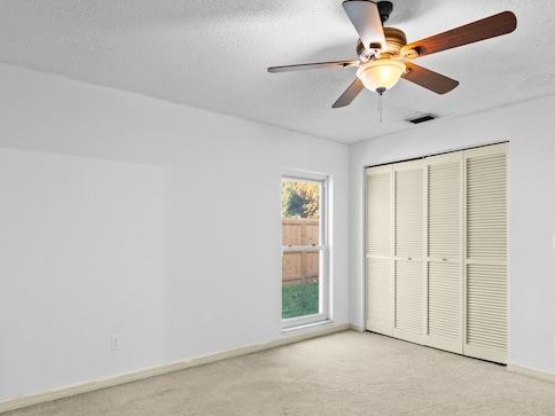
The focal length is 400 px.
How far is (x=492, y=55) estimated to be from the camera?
263 cm

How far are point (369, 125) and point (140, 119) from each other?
7.69 feet

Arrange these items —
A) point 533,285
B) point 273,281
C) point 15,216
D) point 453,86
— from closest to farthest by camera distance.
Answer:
point 453,86
point 15,216
point 533,285
point 273,281

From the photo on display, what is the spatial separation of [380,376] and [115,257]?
2.42 m

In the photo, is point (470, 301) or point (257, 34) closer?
point (257, 34)

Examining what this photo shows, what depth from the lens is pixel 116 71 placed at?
2940 mm

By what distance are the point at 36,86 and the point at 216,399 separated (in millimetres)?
2637

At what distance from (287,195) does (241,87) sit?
5.57ft

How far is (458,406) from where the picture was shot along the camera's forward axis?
8.96 ft

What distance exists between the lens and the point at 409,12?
212 cm

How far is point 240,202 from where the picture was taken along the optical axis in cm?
403

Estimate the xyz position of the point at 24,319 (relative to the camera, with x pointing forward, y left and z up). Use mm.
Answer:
(2790, 1785, -787)

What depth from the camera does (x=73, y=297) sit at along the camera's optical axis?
118 inches

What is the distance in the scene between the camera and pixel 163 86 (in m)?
3.22

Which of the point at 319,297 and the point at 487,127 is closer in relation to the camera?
the point at 487,127

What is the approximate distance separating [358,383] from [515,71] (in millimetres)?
2652

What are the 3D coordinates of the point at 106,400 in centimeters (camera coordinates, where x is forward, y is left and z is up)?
(287, 126, -141)

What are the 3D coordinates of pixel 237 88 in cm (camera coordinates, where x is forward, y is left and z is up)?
(325, 32, 97)

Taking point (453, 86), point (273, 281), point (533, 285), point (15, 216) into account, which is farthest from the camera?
point (273, 281)

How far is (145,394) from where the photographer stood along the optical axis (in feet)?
9.74

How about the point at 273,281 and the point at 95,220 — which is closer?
the point at 95,220

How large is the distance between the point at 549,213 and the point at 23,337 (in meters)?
4.17

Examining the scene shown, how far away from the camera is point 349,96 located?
256 centimetres
